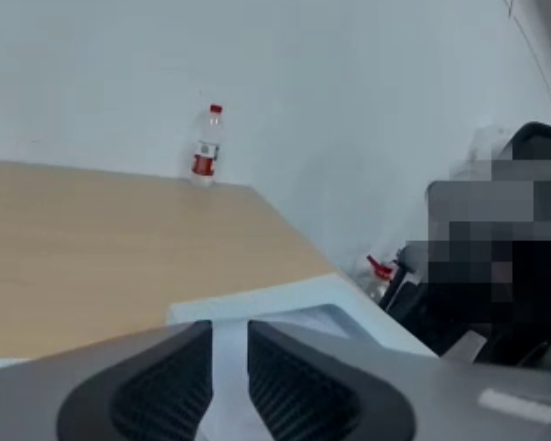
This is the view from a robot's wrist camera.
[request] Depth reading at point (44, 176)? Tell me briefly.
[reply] The depth is 0.477 metres.
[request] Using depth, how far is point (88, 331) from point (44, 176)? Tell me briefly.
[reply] approx 0.480 metres
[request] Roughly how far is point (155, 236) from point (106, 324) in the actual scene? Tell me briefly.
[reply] Just about 0.206 metres.
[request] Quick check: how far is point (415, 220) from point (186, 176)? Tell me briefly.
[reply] Around 1.287 metres.
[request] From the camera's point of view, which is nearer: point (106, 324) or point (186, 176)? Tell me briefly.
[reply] The closer one is point (106, 324).
